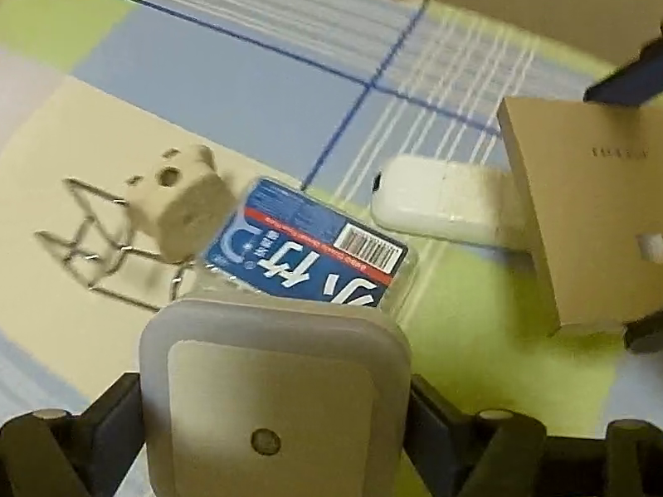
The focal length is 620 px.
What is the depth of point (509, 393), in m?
0.248
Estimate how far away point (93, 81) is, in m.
0.361
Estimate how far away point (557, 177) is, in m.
0.187
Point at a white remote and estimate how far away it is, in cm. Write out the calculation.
Pixel: (453, 201)
Edge pixels: (447, 239), (459, 163)
Size in the image = √((459 - 447)² + (239 - 163)²) = 77 px
Physical size ≈ 3.7 cm
Depth = focal length · physical size / size in the image = 620 · 3.7 / 77 = 29.8 cm
